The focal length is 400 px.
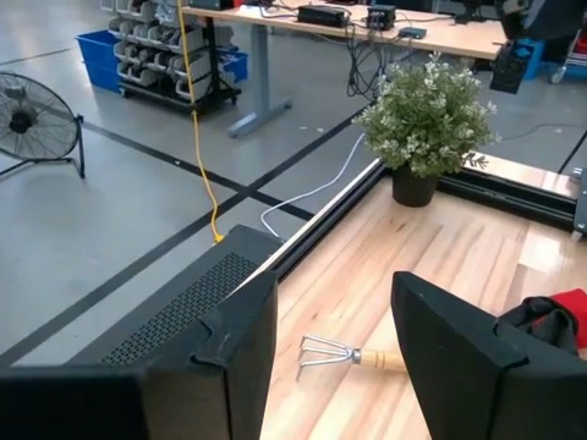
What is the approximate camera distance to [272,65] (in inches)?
159.63

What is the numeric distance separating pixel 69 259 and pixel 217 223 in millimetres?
684

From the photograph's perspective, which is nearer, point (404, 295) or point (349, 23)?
point (404, 295)

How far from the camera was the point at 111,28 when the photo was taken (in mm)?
3033

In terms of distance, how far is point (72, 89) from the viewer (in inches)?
137.02

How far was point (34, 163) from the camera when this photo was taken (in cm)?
247.0

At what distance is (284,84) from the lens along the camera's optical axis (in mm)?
3615

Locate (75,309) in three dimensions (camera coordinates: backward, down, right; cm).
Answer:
(-156.0, 35.3, -85.7)

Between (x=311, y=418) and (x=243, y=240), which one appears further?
(x=243, y=240)

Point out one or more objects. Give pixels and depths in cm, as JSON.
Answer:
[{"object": "black-and-red gloves", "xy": [563, 319], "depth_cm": 38.8}, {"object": "bushy green plant", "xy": [427, 116], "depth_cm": 52.6}, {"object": "wooden-handled rake", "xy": [344, 356], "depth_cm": 40.2}]

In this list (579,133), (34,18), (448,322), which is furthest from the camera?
(34,18)

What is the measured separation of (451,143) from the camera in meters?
0.524

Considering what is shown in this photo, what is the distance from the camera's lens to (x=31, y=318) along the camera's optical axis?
1.528 m

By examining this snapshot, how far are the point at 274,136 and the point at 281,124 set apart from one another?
0.217 metres

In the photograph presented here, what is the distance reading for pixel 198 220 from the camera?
2034mm

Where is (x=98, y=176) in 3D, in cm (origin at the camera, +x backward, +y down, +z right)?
(-237.6, -25.9, -116.2)

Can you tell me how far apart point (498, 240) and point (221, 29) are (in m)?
2.844

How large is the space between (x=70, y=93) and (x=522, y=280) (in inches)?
150.58
